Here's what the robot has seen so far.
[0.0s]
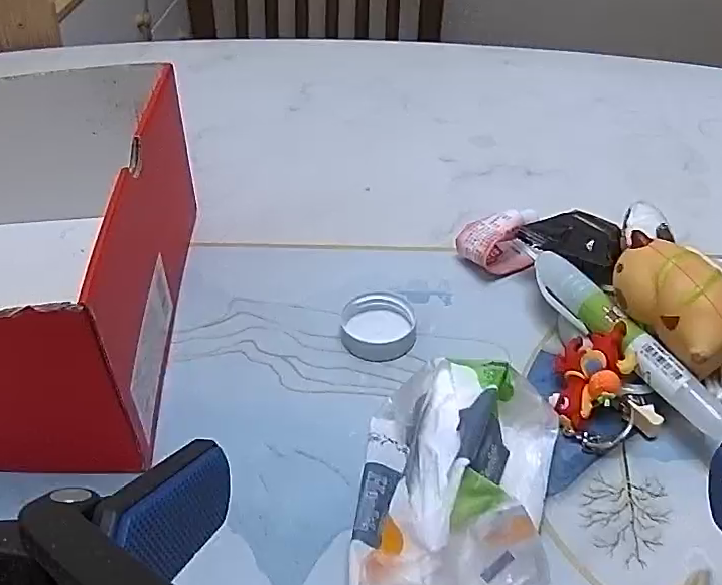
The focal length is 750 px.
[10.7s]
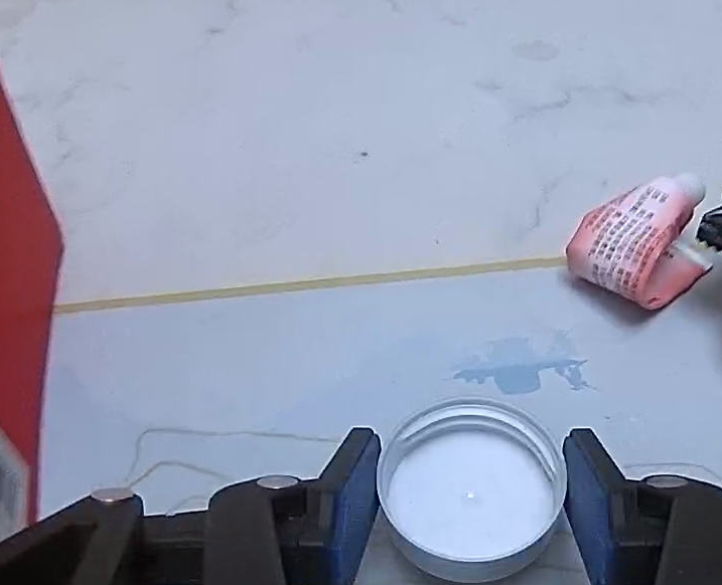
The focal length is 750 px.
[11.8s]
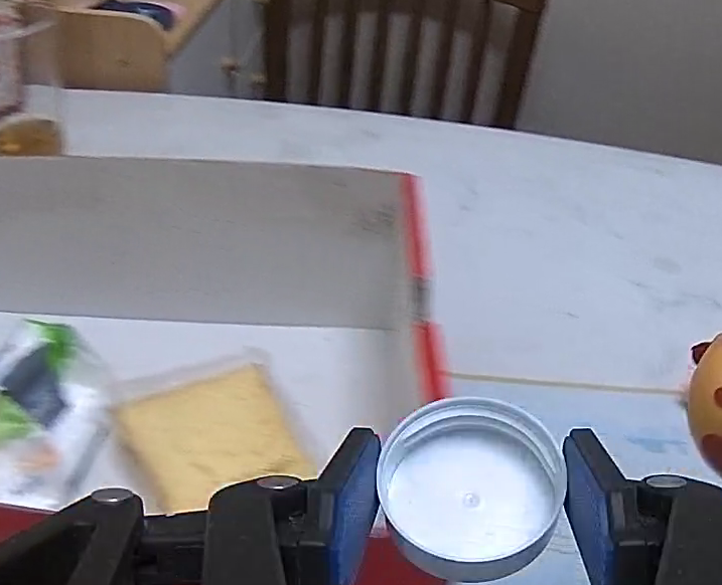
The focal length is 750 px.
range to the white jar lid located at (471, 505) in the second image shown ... 15.0 centimetres
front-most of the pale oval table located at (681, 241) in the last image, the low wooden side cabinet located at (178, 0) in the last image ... The pale oval table
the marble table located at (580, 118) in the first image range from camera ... 57.7 centimetres
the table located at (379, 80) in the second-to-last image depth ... 31.2 centimetres
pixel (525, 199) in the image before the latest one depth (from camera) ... 25.5 centimetres
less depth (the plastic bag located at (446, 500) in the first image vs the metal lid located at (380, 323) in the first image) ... The plastic bag
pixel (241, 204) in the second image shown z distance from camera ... 26.3 centimetres
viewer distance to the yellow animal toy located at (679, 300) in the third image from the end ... 32.6 centimetres
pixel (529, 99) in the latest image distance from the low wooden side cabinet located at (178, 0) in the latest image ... 71.6 centimetres
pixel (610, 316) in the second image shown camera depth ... 21.8 centimetres
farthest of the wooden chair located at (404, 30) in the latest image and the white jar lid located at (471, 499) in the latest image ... The wooden chair
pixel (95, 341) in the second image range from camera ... 22.6 centimetres
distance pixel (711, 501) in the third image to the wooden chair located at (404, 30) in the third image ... 120.1 centimetres
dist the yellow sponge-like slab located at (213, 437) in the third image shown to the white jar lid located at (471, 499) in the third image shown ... 22.4 centimetres
